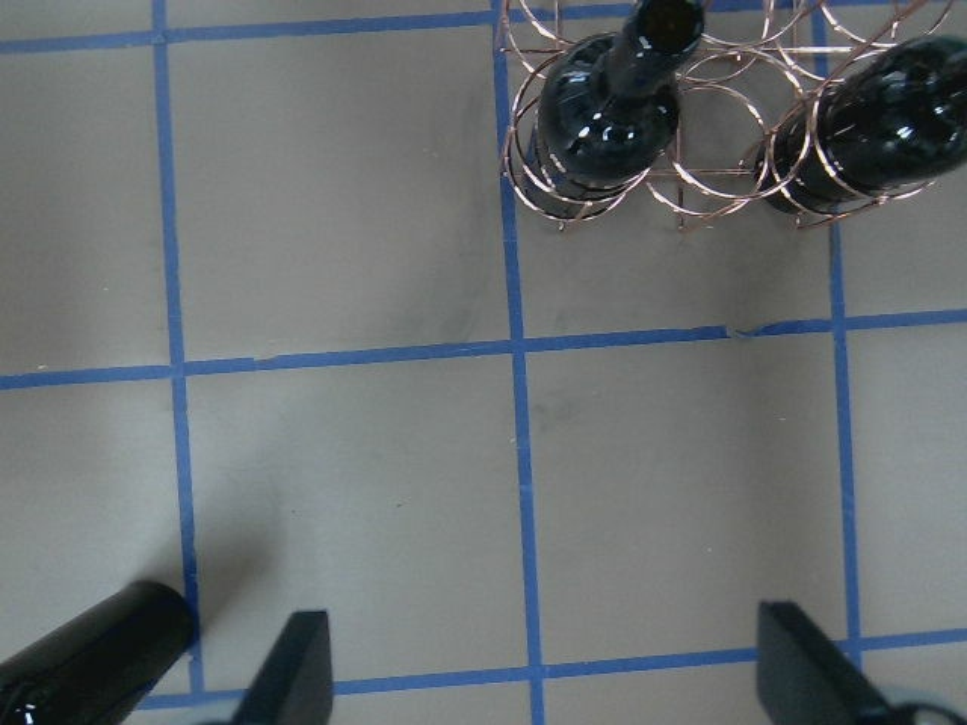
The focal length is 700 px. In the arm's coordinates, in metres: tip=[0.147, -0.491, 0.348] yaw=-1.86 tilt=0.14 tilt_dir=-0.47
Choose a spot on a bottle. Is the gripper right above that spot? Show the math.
Bottle: pixel (606, 121)
Where the gripper would land: (494, 464)
Offset right in the picture ≈ 0.049 m
Offset up in the picture ≈ 0.178 m
Picture right, in the arm's axes = (cos(yaw), sin(yaw)) = (cos(-1.86), sin(-1.86)) = (-0.285, -0.958)
Picture up, in the arm's axes = (-sin(yaw), cos(yaw)) = (0.958, -0.285)
Move = offset right × picture right + offset up × picture up = 0.049 × (-0.285, -0.958) + 0.178 × (0.958, -0.285) = (0.157, -0.098) m
New position = tip + move = (0.147, -0.491) + (0.157, -0.098) = (0.304, -0.589) m
Distance to move = √(0.157² + (-0.098)²) = 0.185 m
Lined up (within 0.02 m)? 0.185 ≥ 0.02, so no
